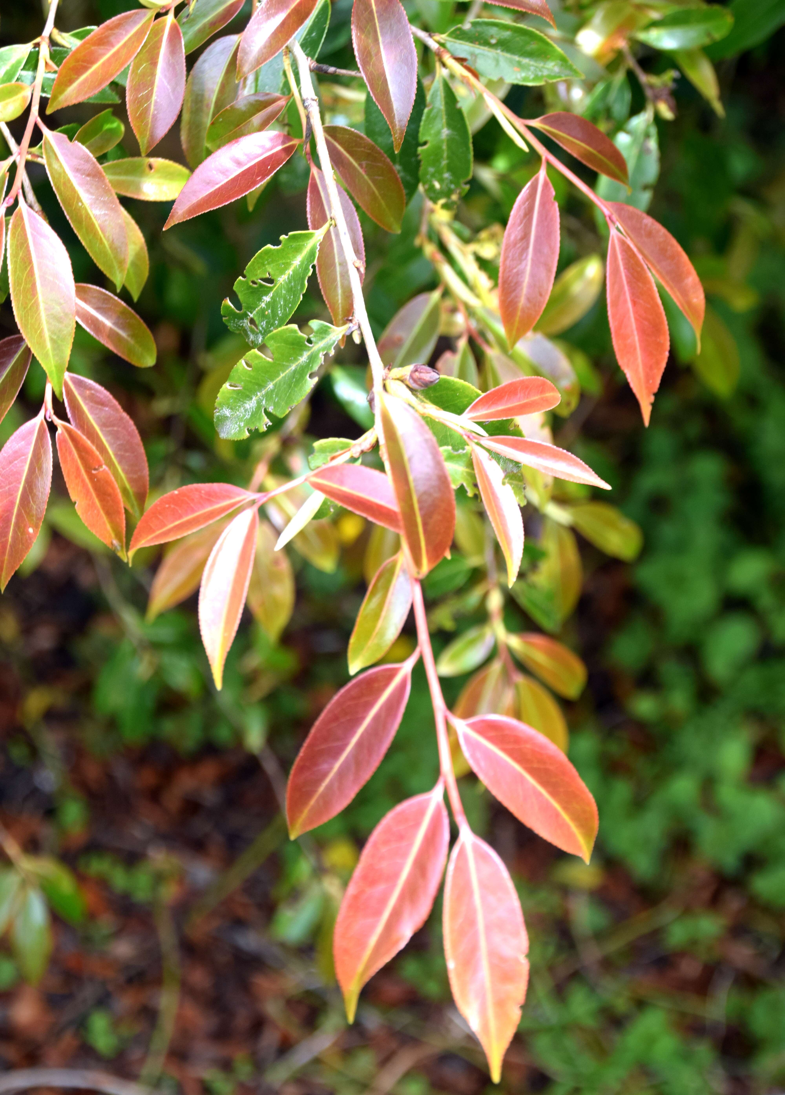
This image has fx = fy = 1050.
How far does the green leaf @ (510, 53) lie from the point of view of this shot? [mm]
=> 318
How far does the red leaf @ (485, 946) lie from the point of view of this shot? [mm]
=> 266
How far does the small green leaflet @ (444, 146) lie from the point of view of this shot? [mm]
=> 339
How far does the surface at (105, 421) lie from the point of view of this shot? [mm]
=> 314
